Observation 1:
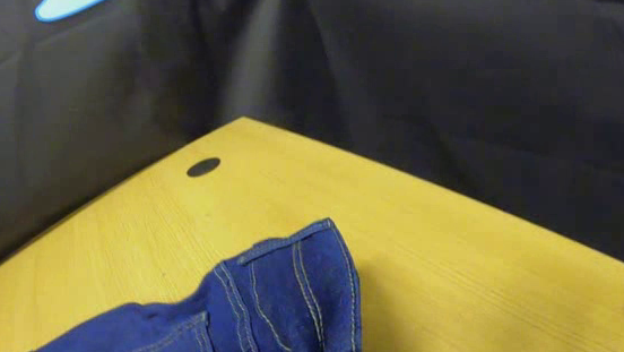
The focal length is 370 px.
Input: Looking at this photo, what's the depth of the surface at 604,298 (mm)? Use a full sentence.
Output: In camera coordinates, the surface at 604,298 has a depth of 195 millimeters.
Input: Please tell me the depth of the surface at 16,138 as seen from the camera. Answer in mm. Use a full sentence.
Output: The estimated depth of the surface at 16,138 from the camera is 447 millimeters.
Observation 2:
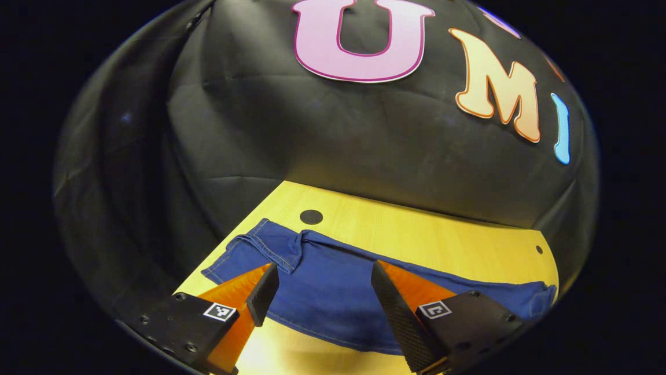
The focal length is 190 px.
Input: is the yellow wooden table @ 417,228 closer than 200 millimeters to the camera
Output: nope
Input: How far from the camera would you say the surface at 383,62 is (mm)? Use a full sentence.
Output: Relative to the camera, the surface at 383,62 sits at a depth of 264 millimeters.
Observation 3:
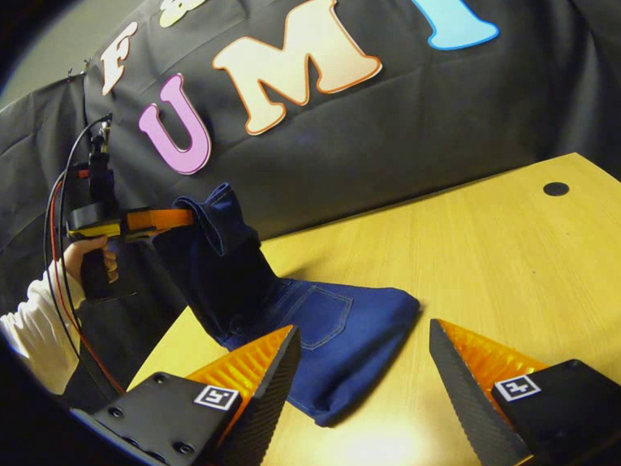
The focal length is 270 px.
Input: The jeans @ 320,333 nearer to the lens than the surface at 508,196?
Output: yep
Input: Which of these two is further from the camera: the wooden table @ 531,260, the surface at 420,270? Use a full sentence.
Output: From the camera's viewpoint, the farther of the wooden table @ 531,260 and the surface at 420,270 is the surface at 420,270.
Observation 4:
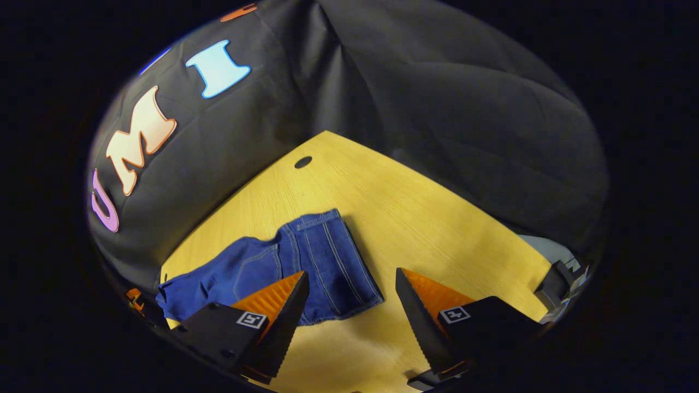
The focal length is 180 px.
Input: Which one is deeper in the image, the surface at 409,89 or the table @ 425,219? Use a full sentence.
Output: Between the surface at 409,89 and the table @ 425,219, the one that lies farther from the camera is the surface at 409,89.
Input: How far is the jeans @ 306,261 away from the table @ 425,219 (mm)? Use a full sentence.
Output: As the crow flies, the jeans @ 306,261 to the table @ 425,219 is 188 millimeters.
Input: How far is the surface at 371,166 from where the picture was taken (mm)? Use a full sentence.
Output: The camera is separated from the surface at 371,166 by 371 millimeters.
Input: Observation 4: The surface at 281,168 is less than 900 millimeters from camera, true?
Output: yep
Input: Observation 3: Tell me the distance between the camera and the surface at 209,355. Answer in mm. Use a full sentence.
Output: The image puts the surface at 209,355 at a depth of 471 millimeters.
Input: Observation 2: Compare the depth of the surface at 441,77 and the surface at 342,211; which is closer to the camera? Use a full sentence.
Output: Depth-wise, of the surface at 441,77 and the surface at 342,211, the nearer is the surface at 441,77.
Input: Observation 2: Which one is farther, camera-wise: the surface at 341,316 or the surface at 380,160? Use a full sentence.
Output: Looking at the surface at 341,316 and the surface at 380,160, the one further back is the surface at 380,160.
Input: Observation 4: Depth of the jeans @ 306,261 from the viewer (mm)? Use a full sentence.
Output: The jeans @ 306,261 lie at roughly 232 millimeters from the camera.
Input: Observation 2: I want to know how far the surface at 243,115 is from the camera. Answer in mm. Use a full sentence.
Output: The distance from the camera to the surface at 243,115 is 406 millimeters.
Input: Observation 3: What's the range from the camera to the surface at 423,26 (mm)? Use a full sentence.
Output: The surface at 423,26 is at a depth of 351 millimeters.
